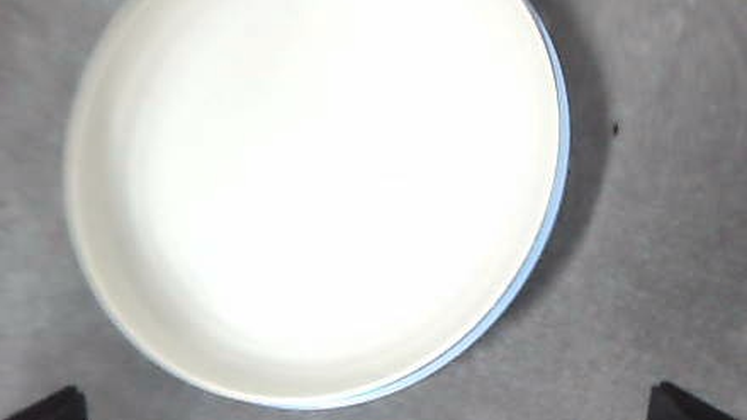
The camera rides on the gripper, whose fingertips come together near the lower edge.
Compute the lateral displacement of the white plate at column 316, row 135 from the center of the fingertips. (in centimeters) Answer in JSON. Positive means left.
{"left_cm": 2.2}
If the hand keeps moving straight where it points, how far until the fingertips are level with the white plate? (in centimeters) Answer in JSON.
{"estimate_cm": 21.4}
